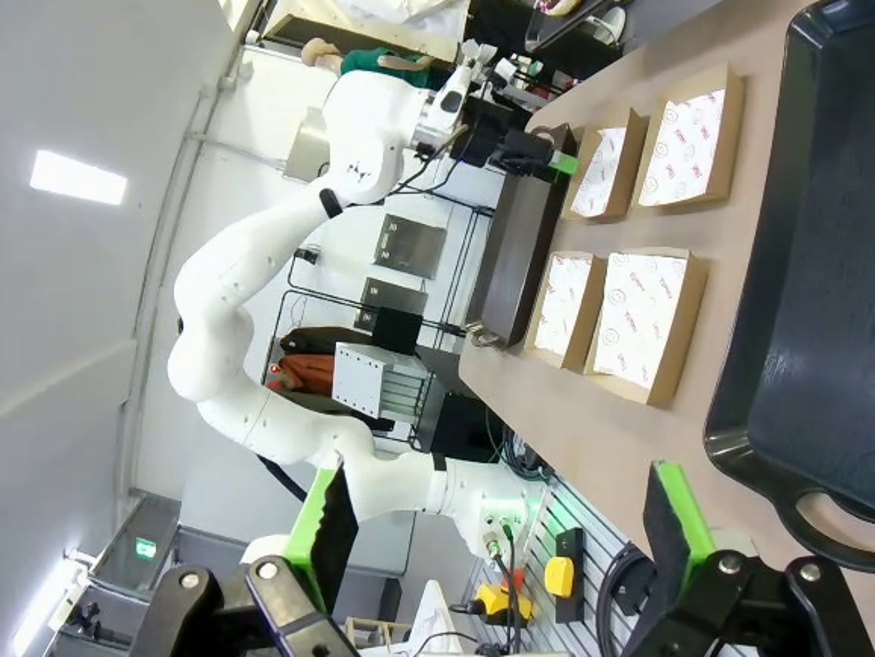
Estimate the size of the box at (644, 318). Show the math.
Actual size ~ 14.9 cm
Edge pixels: (627, 396), (661, 249)
Apparent size = sqrt((661 - 627)**2 + (396 - 249)**2) = 151 px
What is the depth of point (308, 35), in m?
4.086
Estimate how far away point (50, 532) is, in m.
2.277
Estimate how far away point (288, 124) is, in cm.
395.3
